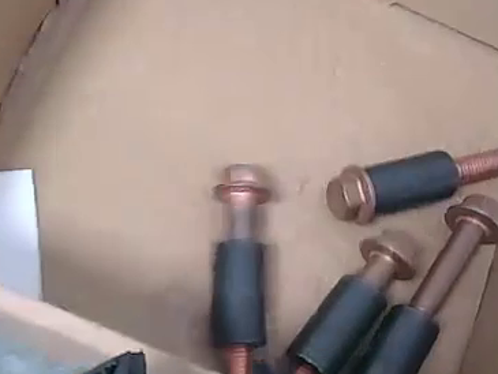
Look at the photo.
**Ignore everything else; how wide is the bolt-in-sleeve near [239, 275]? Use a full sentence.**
To grasp the bolt-in-sleeve near [239, 275], the gripper must open about 17 millimeters.

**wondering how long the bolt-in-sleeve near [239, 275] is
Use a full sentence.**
The longest side of the bolt-in-sleeve near [239, 275] is approximately 36 millimeters.

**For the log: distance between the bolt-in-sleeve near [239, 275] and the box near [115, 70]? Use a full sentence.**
In the real scene, the bolt-in-sleeve near [239, 275] and the box near [115, 70] are separated by 93 millimeters, point to point.

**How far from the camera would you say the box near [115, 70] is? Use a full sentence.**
From the viewpoint of this photo, the box near [115, 70] is 232 millimeters away.

